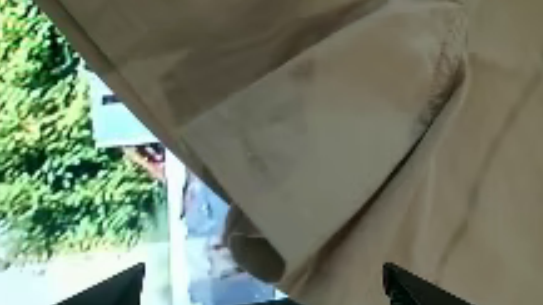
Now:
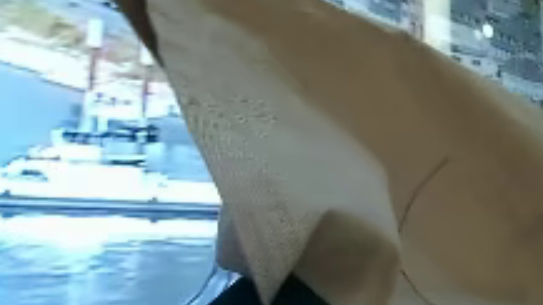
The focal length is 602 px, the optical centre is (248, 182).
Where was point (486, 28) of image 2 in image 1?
out of view
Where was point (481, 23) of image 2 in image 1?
out of view
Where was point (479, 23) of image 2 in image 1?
out of view
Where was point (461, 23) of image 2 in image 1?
out of view
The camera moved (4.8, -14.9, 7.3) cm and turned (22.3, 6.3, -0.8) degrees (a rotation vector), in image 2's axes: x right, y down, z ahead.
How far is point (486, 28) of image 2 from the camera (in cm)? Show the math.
Same point in image 1: out of view, so can't triangulate
Estimated depth ≈ 32.1 cm
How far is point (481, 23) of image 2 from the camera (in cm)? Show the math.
Same point in image 1: out of view, so can't triangulate
Estimated depth ≈ 32.0 cm
